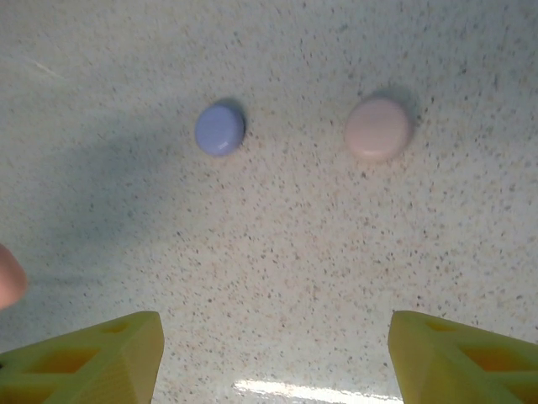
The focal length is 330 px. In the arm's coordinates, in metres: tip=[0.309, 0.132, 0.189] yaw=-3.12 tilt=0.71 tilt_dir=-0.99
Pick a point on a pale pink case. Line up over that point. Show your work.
Pale pink case: at (378, 128)
Going straight down, the gripper lands at: (369, 276)
Error right in the picture ≈ 0.014 m
Error up in the picture ≈ 0.109 m
Picture right, in the arm's axes = (cos(yaw), sin(yaw)) = (cos(-3.12), sin(-3.12)) = (-1.000, -0.022)
Picture up, in the arm's axes = (-sin(yaw), cos(yaw)) = (0.022, -1.000)
Move = error right × picture right + error up × picture up = 0.014 × (-1.000, -0.022) + 0.109 × (0.022, -1.000) = (-0.012, -0.109) m
Target = tip + move = (0.309, 0.132) + (-0.012, -0.109) = (0.297, 0.023) m
Length of the move = √((-0.012)² + (-0.109)²) = 0.110 m
Lined up already (within 0.02 m)? 0.110 ≥ 0.02, so no
